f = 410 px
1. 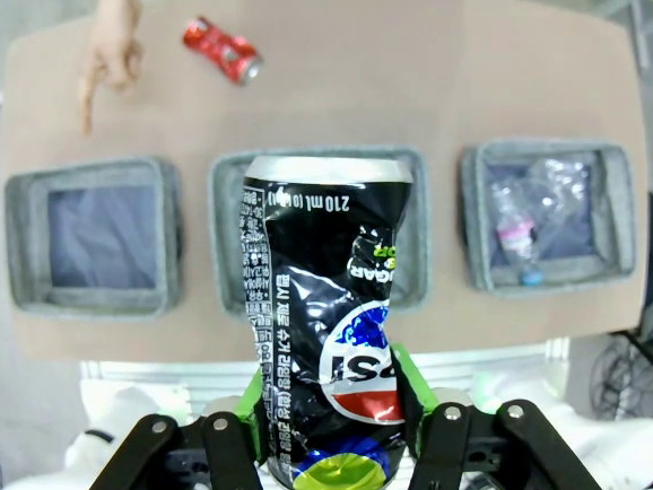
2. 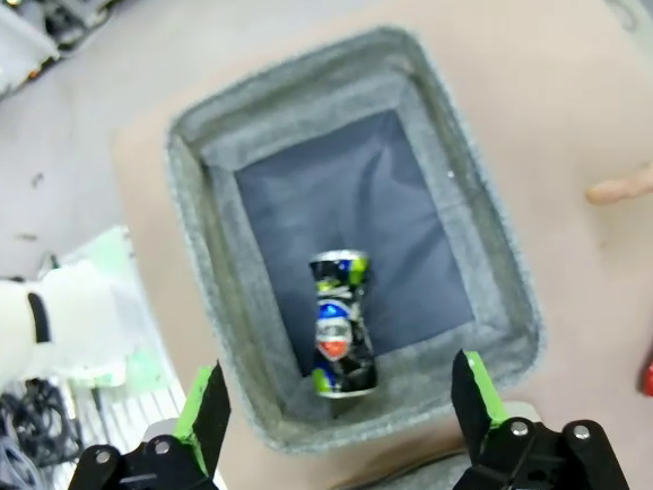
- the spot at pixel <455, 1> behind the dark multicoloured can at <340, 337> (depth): 7.1 cm.
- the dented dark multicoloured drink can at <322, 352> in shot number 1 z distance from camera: 10.8 cm.
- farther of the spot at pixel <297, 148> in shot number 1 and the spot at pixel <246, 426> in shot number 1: The spot at pixel <297, 148> in shot number 1.
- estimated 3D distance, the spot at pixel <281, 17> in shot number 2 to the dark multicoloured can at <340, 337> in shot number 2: 147.2 cm.
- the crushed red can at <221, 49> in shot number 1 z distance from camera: 54.1 cm.
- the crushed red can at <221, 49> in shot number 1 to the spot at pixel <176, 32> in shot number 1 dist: 10.8 cm.
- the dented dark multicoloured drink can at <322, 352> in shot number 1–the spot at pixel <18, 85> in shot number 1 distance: 79.2 cm.
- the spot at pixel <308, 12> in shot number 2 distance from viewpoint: 140.3 cm.
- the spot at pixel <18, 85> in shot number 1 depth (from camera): 56.5 cm.
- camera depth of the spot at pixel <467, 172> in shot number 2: 30.7 cm.
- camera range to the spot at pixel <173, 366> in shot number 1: 75.9 cm.
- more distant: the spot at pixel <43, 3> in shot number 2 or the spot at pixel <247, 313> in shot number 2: The spot at pixel <43, 3> in shot number 2.
